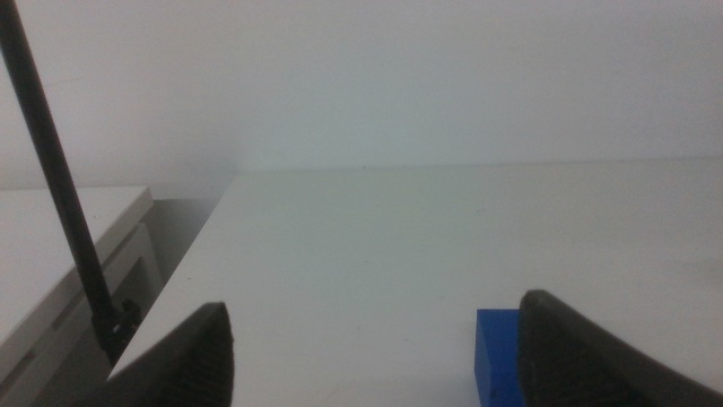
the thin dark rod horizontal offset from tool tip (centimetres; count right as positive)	-25.3
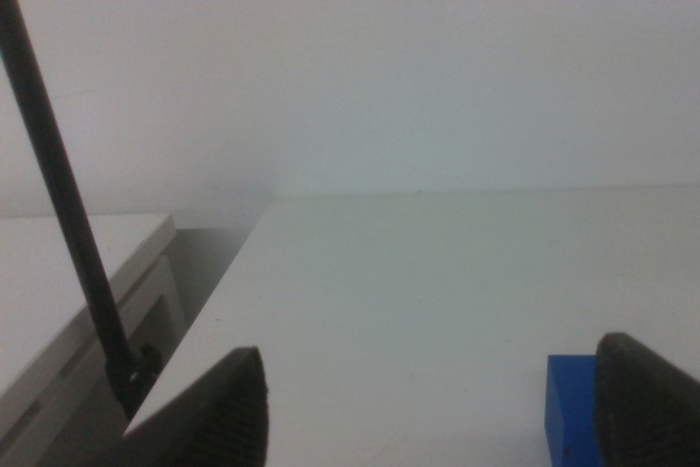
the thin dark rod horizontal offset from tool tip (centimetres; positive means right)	-25.2
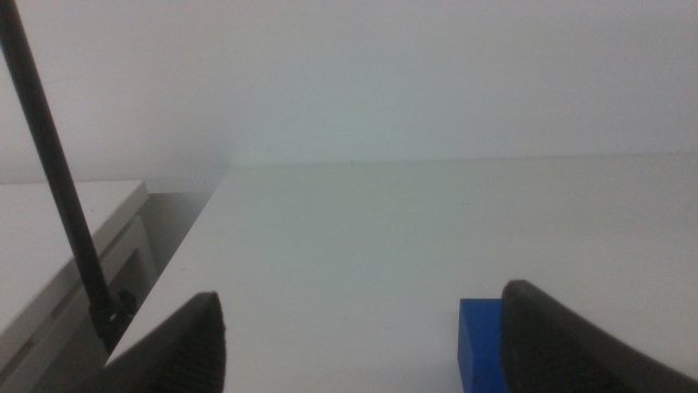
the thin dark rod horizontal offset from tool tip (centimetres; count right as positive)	-25.3
